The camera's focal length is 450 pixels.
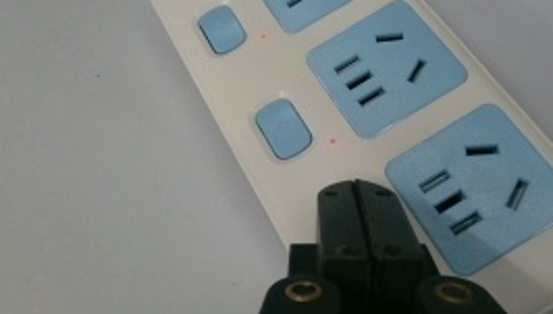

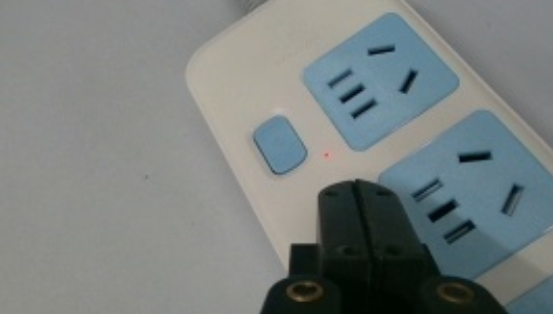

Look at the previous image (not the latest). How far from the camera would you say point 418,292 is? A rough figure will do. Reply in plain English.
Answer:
Point 418,292 appears at a camera distance of 0.07 m.
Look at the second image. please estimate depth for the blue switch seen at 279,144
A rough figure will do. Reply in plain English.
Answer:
The blue switch seen at 279,144 sits 0.13 m from the camera.
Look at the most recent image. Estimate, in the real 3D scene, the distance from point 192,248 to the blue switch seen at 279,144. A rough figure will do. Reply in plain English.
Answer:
The Euclidean distance from point 192,248 to the blue switch seen at 279,144 measures 0.05 m.
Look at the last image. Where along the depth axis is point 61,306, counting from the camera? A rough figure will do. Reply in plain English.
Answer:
The z-distance from the camera to point 61,306 is 0.17 m.
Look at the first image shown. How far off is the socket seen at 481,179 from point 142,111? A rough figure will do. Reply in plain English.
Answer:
Going straight from point 142,111 to the socket seen at 481,179 covers 0.12 m.
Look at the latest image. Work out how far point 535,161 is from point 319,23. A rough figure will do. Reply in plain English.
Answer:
The estimated distance from point 319,23 to point 535,161 is 0.07 m.
